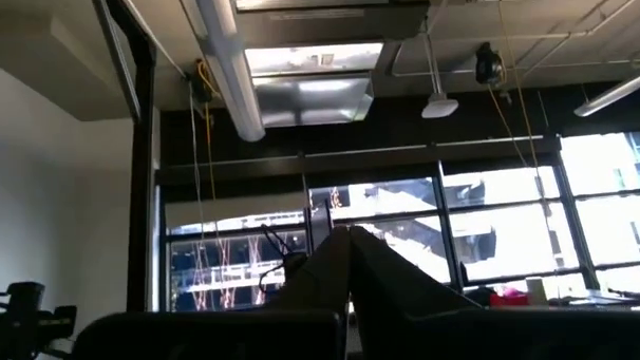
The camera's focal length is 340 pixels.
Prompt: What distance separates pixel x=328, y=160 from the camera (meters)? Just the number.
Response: 3.87

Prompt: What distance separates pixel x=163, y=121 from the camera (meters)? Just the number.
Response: 3.93

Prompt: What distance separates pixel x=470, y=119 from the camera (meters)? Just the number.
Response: 4.12

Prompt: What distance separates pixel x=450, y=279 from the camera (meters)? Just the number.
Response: 3.72

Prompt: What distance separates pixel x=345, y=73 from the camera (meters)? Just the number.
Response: 3.03

